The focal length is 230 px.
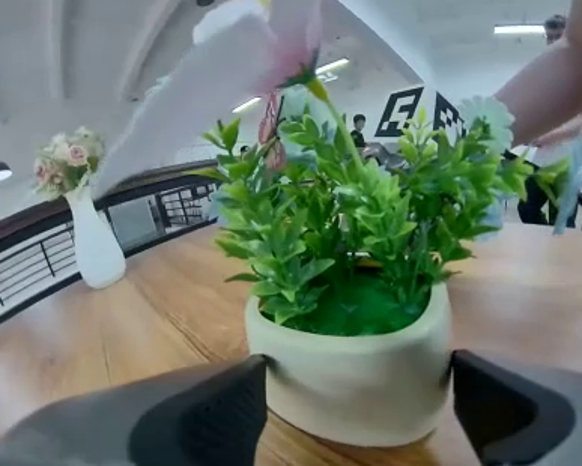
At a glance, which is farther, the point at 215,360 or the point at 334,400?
the point at 215,360

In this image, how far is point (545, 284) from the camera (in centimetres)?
14.4

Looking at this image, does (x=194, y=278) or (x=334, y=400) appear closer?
(x=334, y=400)

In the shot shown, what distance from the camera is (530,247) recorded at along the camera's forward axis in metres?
0.220

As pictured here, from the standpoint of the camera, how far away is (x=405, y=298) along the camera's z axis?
0.275 ft

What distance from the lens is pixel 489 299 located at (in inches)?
6.35

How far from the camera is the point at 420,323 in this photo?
3.10 inches

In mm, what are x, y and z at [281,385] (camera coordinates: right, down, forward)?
(-8, 76, 103)

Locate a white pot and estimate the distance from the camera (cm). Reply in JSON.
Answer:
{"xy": [351, 361], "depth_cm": 8.0}

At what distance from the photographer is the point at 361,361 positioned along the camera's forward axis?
0.078m

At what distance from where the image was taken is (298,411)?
101mm

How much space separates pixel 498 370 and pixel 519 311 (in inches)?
6.49

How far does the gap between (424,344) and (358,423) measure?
0.052m

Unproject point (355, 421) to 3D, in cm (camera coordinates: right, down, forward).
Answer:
(2.5, 8.9, 8.4)

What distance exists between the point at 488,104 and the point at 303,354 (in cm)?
14.3

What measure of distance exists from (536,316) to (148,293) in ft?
1.659

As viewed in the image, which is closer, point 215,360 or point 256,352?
point 256,352

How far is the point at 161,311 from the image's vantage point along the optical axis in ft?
0.955
